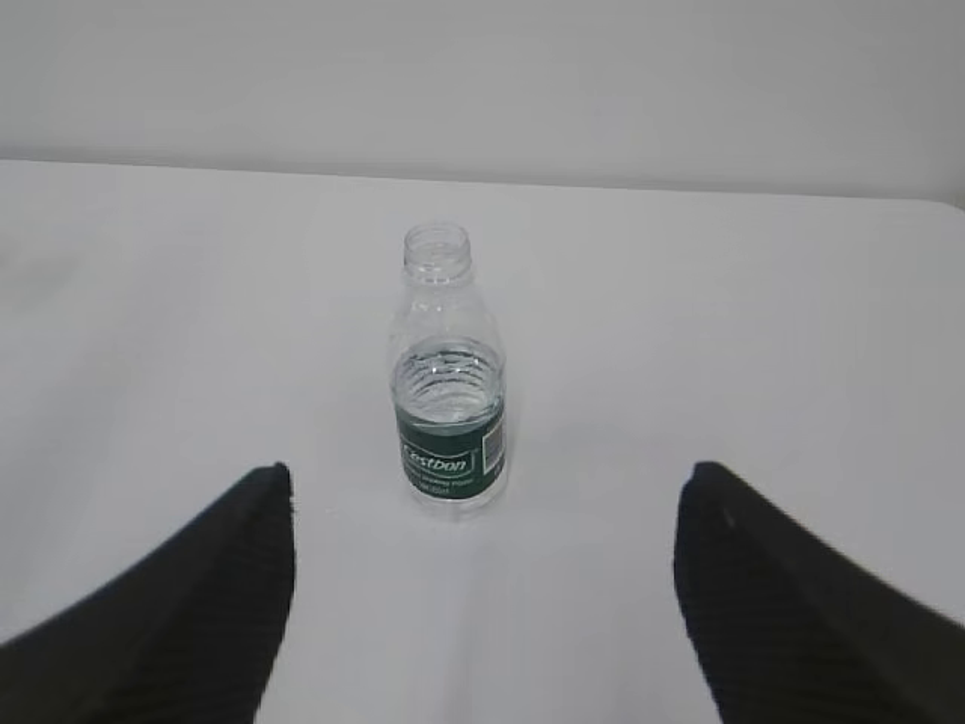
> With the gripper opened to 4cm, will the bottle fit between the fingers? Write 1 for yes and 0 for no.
0
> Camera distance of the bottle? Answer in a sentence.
The estimated depth of the bottle from the camera is 35.1cm.
